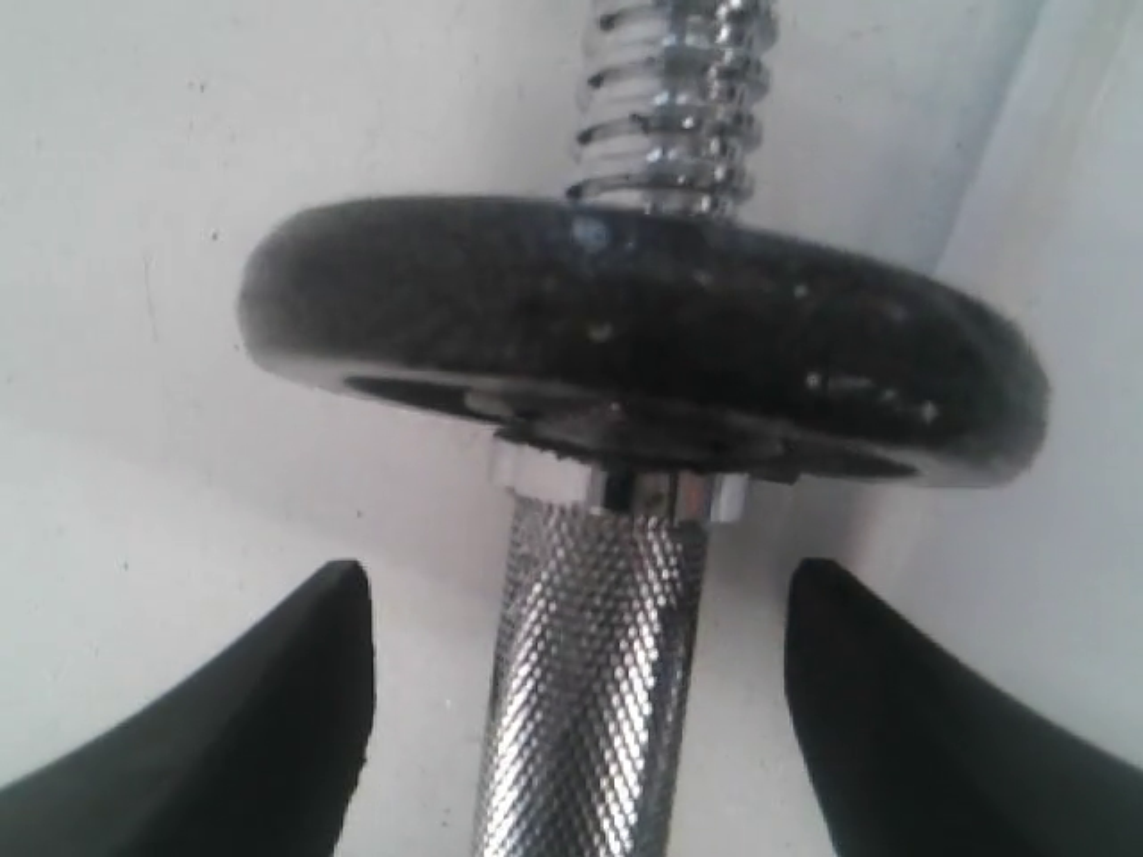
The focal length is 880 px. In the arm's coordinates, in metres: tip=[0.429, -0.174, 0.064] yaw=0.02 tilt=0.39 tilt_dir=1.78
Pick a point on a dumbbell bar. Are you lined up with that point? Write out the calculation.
Dumbbell bar: pixel (590, 716)
Spot straight below the gripper: (580, 623)
Gap right in the picture ≈ 0.002 m
Gap up in the picture ≈ -0.006 m
Picture right, in the arm's axes = (cos(yaw), sin(yaw)) = (cos(0.02), sin(0.02)) = (1.000, 0.020)
Picture up, in the arm's axes = (-sin(yaw), cos(yaw)) = (-0.020, 1.000)
Move = gap right × picture right + gap up × picture up = 0.002 × (1.000, 0.020) + (-0.006) × (-0.020, 1.000) = (0.002, -0.006) m
New position = tip + move = (0.429, -0.174) + (0.002, -0.006) = (0.431, -0.180) m
Length of the move = √(0.002² + (-0.006)²) = 0.006 m
Lined up (within 0.02 m)? 0.006 < 0.02, so yes
